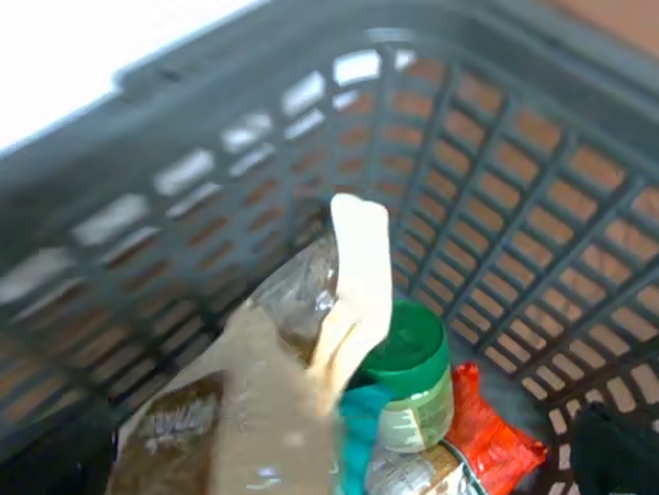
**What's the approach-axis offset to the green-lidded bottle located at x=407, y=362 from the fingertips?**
15.2 cm

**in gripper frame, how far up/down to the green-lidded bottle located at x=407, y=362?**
down by 10.5 cm

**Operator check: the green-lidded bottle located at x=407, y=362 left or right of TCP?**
right

